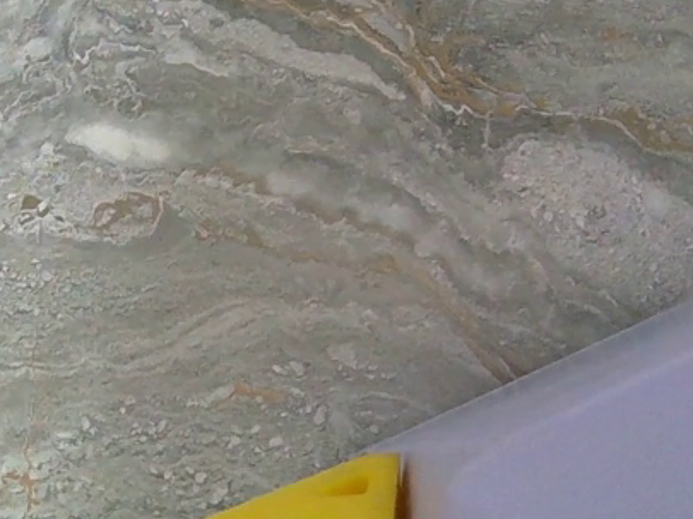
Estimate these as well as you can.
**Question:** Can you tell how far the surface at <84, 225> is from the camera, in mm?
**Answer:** 224 millimeters

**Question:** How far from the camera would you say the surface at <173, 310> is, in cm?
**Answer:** 22.2 centimeters

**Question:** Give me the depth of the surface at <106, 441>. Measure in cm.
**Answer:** 21.1 centimeters

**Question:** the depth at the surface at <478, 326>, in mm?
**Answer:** 234 millimeters

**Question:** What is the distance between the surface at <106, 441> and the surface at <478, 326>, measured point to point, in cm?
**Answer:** 12.5 centimeters

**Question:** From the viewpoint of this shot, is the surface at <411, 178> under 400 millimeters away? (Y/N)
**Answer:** Y

